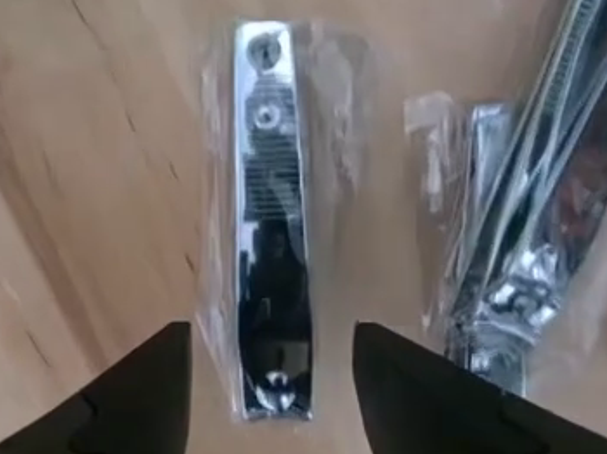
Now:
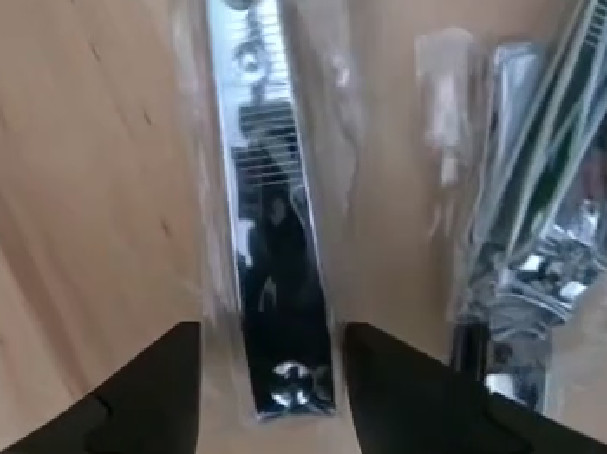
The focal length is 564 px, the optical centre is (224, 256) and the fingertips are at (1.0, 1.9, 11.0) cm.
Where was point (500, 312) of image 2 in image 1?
[478, 337]
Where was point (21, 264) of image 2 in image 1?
[66, 295]
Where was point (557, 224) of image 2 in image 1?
[523, 263]
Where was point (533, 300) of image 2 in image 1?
[505, 327]
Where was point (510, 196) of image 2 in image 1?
[486, 236]
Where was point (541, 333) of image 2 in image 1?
[514, 355]
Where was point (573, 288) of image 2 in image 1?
[540, 316]
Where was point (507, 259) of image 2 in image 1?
[482, 292]
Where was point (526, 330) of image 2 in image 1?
[501, 352]
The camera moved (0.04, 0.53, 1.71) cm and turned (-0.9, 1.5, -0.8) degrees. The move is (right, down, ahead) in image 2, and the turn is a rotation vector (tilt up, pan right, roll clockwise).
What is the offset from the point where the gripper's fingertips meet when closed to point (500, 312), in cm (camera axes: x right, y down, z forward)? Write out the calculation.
Match in image 1: (478, 337)
Lens distortion: small
Without the rotation = (478, 337) rotated by (0.9, -1.5, 0.8) degrees = (459, 331)
Parallax in x = 459 - 500 = -41 px
Pixels from centre = 459 - 224 = 235 px
Depth = (focal length * move right - pixels from centre * move ahead) / parallax = (564 * 0.04 - 235 * 1.71) / (-41) = (22.56 - 401.85) / (-41) = -379.29 / (-41) = 9.3 cm
Right of the camera = (x - centre x) * depth / focal length = (500 - 224) * 9.3 / 564 = 4.6 cm
Down from the camera = (y - centre y) * depth / focal length = (312 - 256) * 9.3 / 564 = 0.9 cm
From the fingertips = (right, down, depth) - fingertips = (4.6, 0.9, 9.3) - (1.0, 1.9, 11.0) = (3.6, -1.0, -1.7) cm
Would the fingertips close on that exact spot? maybe
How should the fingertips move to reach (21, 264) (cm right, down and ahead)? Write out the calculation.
Match in image 1: (66, 295)
Lens distortion: small
Without the rotation = (66, 295) rotated by (0.9, -1.5, 0.8) degrees = (50, 284)
Parallax in x = 50 - 21 = 29 px
Pixels from centre = 50 - 224 = -174 px
Depth = (focal length * move right - pixels from centre * move ahead) / parallax = (564 * 0.04 - (-174) * 1.71) / 29 = (22.56 - (-297.54)) / 29 = 320.1 / 29 = 11.0 cm
Right of the camera = (x - centre x) * depth / focal length = (21 - 224) * 11.0 / 564 = -4.0 cm
Down from the camera = (y - centre y) * depth / focal length = (264 - 256) * 11.0 / 564 = 0.2 cm
From the fingertips = (right, down, depth) - fingertips = (-4.0, 0.2, 11.0) - (1.0, 1.9, 11.0) = (-5.0, -1.7, 0.0) cm
Would the fingertips close on that exact spot? no
